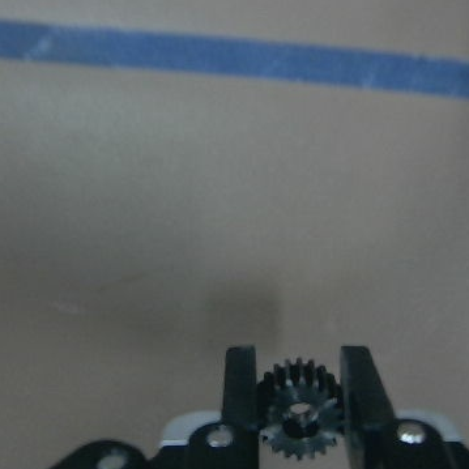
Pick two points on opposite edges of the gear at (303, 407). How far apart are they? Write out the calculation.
Actual size ≈ 1.6 cm
Opposite edges: (266, 409), (340, 407)
Size in the image = √((340 - 266)² + (409 - 407)²) = 74 px
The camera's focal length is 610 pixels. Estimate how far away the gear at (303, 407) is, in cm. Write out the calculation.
Depth = focal length × actual size / size in the image = 610 × 1.6 / 74 = 13.2 cm
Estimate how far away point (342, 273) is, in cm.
17.1
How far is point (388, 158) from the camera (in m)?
0.17
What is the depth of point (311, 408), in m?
0.13
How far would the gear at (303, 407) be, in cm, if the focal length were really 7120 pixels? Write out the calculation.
Depth = focal length × actual size / size in the image = 7120 × 1.6 / 74 = 153.9 cm
